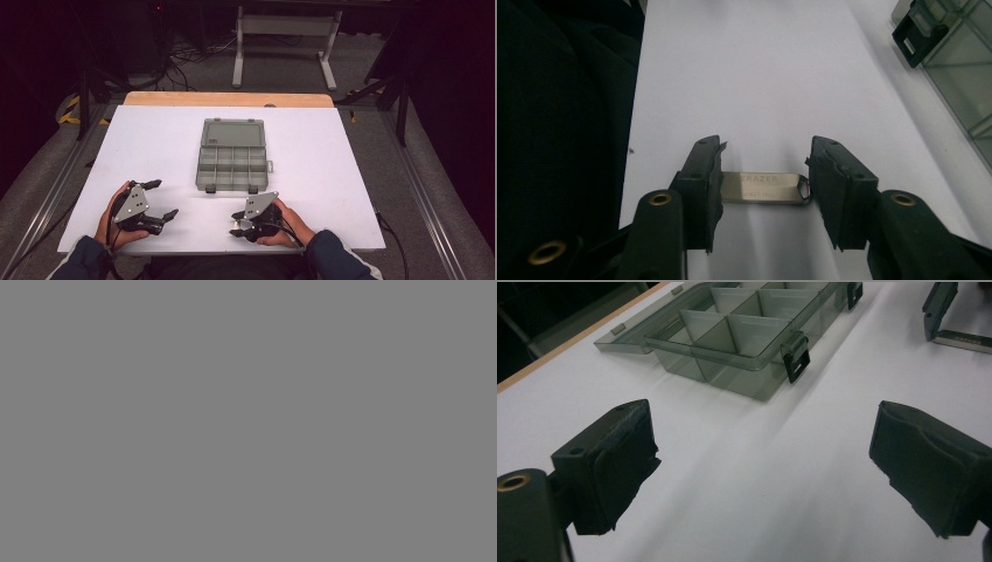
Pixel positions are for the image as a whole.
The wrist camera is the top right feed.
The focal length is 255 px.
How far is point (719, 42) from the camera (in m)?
0.16
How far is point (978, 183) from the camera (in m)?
0.11
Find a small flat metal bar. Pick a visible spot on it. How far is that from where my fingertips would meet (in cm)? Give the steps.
Where the fingertips would meet: at (763, 154), depth: about 11.2 cm
Small flat metal bar: at (762, 188), depth: about 9.4 cm
Ahead = object depth - fingertip depth = 9.4 - 11.2 = -1.8 cm
Right of the fingertips: about -0.2 cm
Down from the fingertips: about 1.1 cm
Distance = sqrt(ahead^2 + right^2 + down^2) = sqrt((-1.8)^2 + (-0.2)^2 + 1.1^2) = 2.1 cm
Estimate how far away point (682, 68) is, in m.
0.14
